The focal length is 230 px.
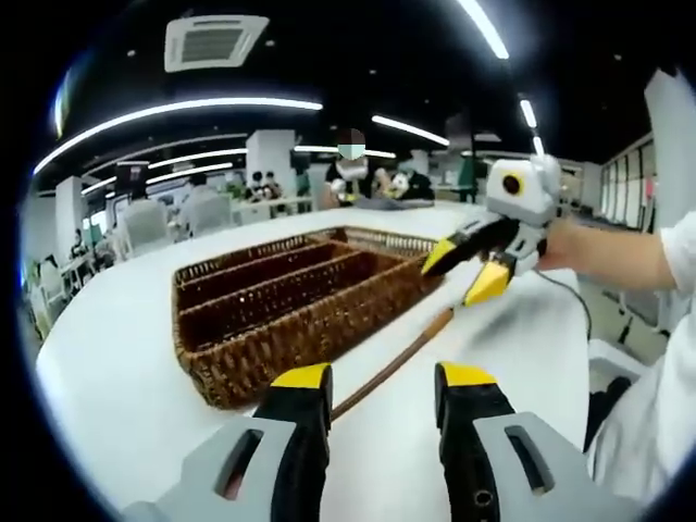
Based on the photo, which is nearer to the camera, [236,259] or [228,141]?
[236,259]

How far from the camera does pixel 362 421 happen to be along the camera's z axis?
4.90 inches

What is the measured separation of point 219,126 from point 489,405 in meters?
4.681

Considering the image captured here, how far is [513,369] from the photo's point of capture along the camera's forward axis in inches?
6.02

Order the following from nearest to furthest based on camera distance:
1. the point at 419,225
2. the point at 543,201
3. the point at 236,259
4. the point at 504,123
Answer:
the point at 543,201 < the point at 236,259 < the point at 419,225 < the point at 504,123

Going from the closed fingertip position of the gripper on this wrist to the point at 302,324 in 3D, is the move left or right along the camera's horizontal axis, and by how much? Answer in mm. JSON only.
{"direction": "left", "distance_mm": 48}

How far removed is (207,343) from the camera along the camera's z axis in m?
0.174

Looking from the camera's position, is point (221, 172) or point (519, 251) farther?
point (221, 172)

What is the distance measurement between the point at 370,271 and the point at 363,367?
15.8 centimetres

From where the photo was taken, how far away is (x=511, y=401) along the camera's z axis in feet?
0.404

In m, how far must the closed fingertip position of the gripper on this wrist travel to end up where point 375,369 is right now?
0.055

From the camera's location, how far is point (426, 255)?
0.901 ft

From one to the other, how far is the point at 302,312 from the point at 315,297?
0.111 metres

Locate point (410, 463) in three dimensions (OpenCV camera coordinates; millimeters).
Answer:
(21, 109, 93)

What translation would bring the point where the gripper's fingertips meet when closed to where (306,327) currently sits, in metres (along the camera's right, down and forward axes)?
(-0.046, -0.007, 0.036)

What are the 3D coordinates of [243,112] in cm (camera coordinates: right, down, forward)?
(-215.0, -258.8, 269.5)

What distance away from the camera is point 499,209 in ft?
0.748

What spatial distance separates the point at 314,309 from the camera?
0.164 m

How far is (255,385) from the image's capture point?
0.437 feet

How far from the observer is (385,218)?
884 mm

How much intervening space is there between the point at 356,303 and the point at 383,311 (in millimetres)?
42

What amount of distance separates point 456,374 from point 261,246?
36.2 cm

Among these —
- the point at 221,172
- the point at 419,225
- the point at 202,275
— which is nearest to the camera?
the point at 202,275

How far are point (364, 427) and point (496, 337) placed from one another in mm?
150

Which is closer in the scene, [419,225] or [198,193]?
[419,225]

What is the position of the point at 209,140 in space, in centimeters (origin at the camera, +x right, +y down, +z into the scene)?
(-307.9, -241.1, 300.0)

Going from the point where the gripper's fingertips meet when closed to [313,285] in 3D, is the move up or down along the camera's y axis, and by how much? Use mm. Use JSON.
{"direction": "up", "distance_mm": 31}
